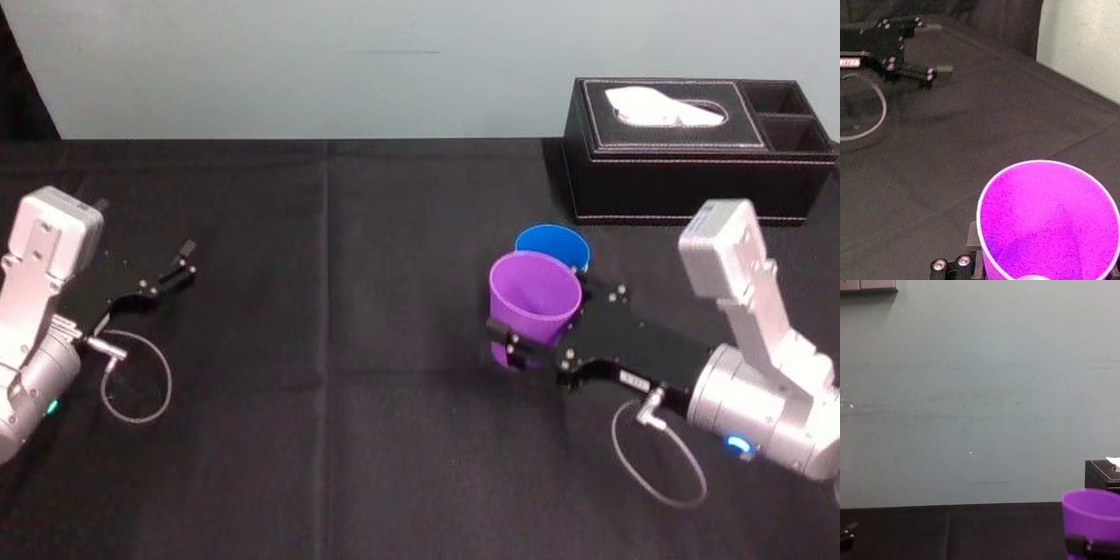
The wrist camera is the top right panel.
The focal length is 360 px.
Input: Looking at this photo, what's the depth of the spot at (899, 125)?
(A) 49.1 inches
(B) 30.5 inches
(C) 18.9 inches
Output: (C)
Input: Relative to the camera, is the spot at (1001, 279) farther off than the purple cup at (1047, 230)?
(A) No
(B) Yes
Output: (A)
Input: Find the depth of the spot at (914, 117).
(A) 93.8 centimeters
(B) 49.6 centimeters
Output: (B)
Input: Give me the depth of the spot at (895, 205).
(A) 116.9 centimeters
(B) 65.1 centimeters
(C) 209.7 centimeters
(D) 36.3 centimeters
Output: (D)
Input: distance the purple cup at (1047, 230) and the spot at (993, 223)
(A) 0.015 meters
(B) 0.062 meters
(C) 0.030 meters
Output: (C)
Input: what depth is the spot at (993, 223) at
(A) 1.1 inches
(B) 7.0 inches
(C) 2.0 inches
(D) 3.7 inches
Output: (B)
